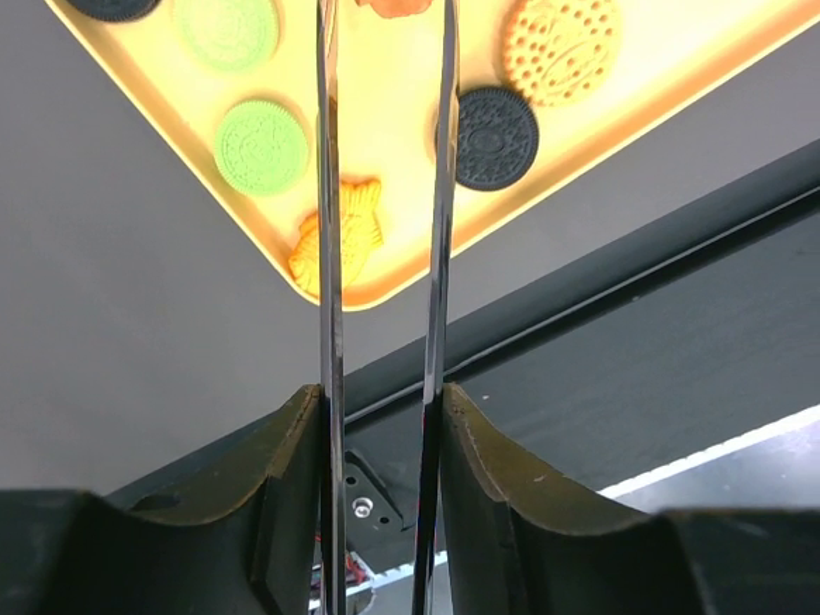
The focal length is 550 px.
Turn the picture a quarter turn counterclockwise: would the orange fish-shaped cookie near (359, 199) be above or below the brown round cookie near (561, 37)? below
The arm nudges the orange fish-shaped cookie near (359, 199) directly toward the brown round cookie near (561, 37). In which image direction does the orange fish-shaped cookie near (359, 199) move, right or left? right
